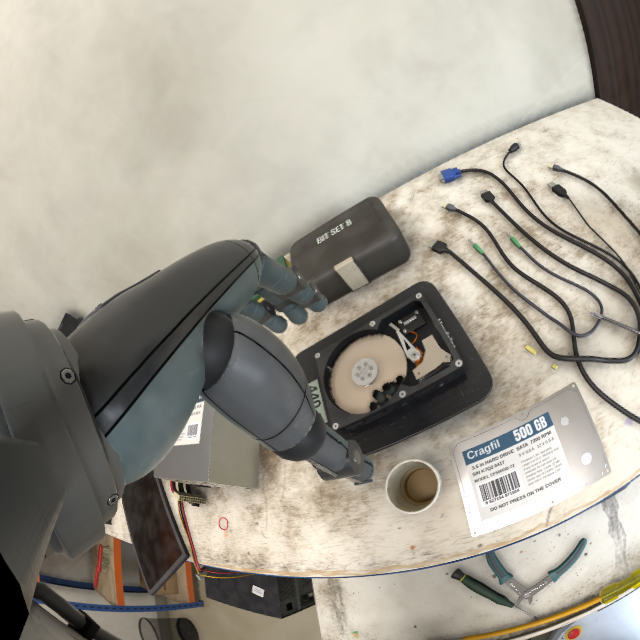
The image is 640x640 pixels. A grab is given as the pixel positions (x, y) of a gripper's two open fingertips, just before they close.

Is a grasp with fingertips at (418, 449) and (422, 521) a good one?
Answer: Yes

